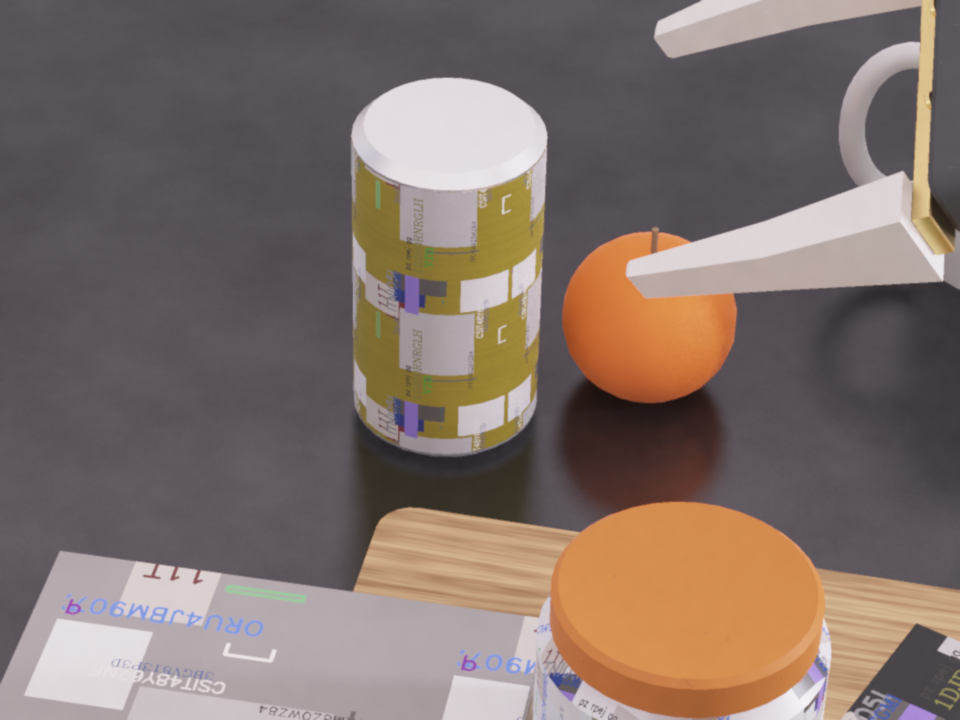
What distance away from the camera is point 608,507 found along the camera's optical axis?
1001 millimetres

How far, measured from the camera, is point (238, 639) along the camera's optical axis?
0.91 m

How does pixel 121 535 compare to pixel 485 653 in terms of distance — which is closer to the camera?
pixel 485 653

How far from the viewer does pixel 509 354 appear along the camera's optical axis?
99.8cm

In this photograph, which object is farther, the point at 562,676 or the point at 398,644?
the point at 398,644

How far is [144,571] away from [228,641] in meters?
0.04

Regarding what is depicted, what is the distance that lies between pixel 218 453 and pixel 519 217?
0.14 metres

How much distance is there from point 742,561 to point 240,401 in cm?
27.8

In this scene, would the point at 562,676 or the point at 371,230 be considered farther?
the point at 371,230

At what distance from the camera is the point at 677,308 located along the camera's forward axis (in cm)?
101.0

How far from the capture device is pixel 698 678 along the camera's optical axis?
0.78m

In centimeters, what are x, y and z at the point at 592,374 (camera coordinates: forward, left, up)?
(102.9, -4.0, -0.5)

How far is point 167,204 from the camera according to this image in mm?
1140

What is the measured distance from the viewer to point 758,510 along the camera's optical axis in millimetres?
1002

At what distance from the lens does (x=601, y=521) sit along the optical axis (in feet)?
2.73

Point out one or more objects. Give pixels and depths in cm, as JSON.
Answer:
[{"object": "jar", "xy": [682, 621], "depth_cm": 80.1}]

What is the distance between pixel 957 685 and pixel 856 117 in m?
0.57

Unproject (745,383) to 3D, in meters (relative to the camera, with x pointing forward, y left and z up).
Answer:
(1.057, -0.098, -0.009)
